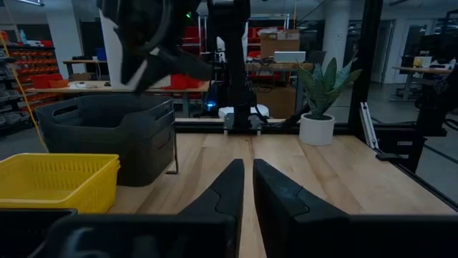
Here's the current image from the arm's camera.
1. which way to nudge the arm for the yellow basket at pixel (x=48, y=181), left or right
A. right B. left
B. left
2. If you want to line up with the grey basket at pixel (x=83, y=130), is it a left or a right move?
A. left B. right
A. left
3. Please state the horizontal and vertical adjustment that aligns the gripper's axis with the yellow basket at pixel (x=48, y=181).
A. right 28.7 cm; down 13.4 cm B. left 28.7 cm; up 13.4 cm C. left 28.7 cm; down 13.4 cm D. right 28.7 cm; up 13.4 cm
C. left 28.7 cm; down 13.4 cm
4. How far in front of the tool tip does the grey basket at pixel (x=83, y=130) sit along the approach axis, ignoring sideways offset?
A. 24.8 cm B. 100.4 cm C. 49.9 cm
A. 24.8 cm
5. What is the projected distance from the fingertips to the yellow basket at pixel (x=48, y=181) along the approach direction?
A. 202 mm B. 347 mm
A. 202 mm
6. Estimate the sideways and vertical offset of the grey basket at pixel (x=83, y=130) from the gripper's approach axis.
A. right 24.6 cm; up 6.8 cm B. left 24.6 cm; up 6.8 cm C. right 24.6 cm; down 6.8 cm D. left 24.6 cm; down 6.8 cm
D. left 24.6 cm; down 6.8 cm
